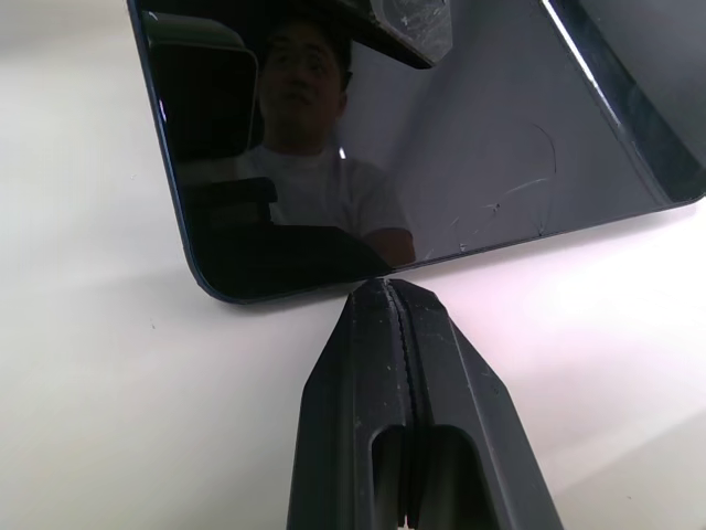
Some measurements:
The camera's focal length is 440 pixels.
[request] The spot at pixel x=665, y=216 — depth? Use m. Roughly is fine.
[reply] About 0.14 m
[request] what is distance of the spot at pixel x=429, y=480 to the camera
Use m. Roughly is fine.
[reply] About 0.06 m
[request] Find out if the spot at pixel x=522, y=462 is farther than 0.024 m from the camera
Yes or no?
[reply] Yes
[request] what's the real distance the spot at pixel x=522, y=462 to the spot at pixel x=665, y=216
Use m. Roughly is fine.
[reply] About 0.13 m
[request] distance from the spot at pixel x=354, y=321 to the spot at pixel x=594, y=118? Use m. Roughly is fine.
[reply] About 0.11 m
